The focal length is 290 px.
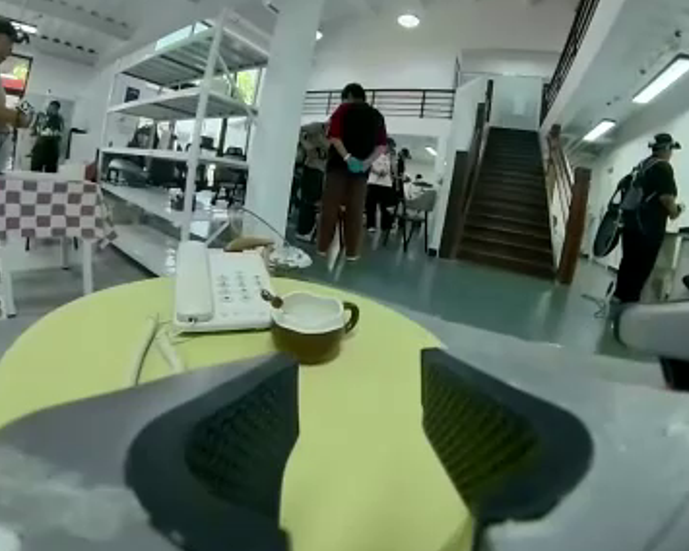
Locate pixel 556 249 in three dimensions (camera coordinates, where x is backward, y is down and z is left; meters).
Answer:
(-3.080, -0.199, -2.532)

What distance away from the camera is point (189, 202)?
1.635 metres

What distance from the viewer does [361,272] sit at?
2.390 meters

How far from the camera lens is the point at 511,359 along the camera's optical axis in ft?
4.236

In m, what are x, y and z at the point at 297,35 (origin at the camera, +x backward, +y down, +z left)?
(-1.609, -1.672, 0.352)

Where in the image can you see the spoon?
(270, 299)

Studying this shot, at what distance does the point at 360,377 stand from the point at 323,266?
2018mm

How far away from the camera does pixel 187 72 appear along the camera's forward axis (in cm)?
208.5

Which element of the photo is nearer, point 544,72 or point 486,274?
point 486,274

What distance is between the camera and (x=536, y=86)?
14.293ft

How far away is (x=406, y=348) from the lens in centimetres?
46.9

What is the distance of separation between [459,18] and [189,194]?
6466 millimetres

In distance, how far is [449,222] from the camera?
313.9cm

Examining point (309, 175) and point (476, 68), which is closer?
point (309, 175)

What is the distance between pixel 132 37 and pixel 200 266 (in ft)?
16.178

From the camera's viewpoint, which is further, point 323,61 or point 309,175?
point 323,61

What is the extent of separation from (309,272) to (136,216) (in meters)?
2.435

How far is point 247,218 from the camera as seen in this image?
197.7 cm
